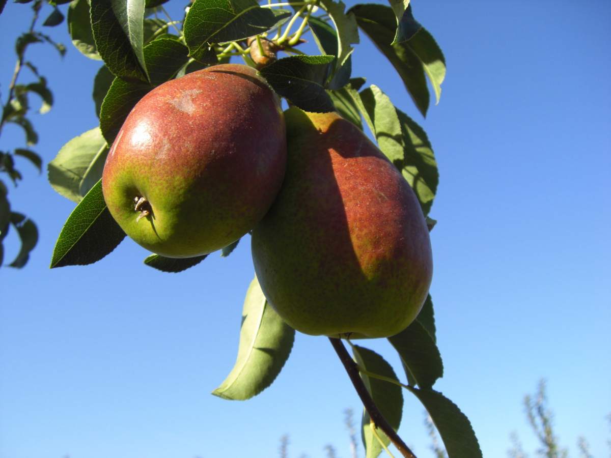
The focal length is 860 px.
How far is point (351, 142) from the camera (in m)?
0.34
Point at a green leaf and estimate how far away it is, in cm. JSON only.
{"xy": [402, 143], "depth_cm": 38.8}
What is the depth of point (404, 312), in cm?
32.0
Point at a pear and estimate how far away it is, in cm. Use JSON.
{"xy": [342, 235], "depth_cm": 31.0}
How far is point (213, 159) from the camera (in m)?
0.29
